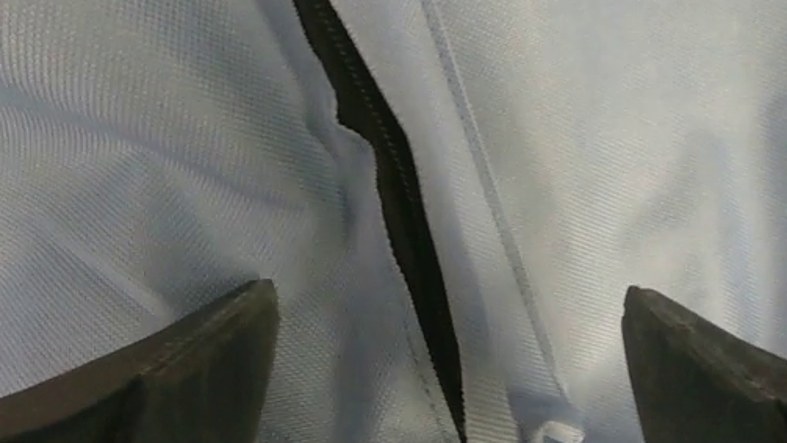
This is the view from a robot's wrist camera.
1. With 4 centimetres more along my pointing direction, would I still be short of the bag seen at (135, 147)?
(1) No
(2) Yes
1
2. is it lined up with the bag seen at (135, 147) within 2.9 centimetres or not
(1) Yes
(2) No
2
